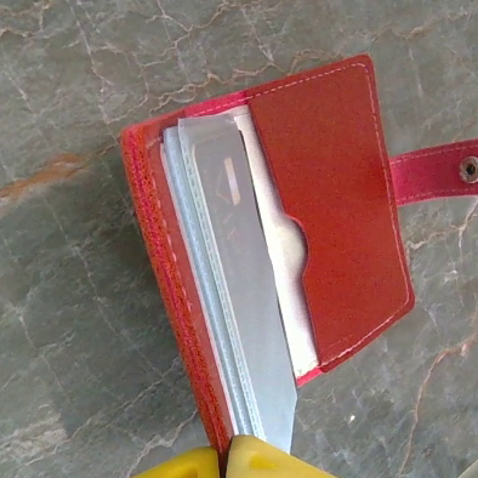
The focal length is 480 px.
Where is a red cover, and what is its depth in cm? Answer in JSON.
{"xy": [317, 118], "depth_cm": 16.2}
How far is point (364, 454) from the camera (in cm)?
21.5
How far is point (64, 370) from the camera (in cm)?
12.6
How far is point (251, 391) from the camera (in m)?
0.10
